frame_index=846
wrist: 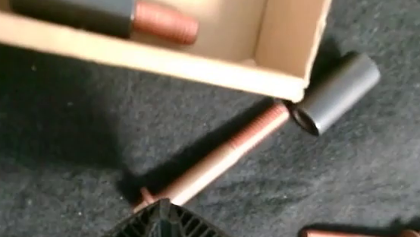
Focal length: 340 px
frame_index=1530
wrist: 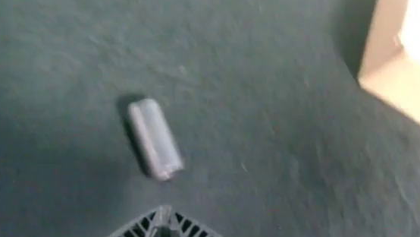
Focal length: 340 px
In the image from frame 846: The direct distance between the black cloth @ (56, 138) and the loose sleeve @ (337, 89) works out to 104 millimeters.
